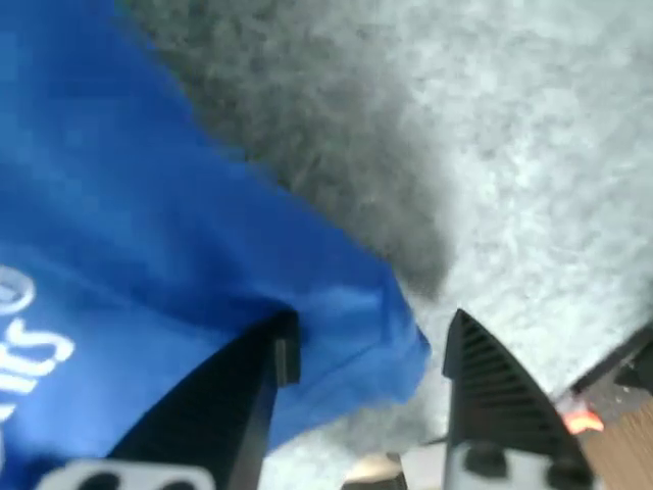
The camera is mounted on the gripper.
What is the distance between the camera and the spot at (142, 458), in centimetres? I'd say 8.1cm.
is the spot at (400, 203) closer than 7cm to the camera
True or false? False
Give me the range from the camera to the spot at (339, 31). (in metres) Close to 0.082m.
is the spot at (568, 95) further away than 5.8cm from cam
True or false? True
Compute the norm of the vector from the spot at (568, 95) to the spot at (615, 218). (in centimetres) I get 4.2cm.
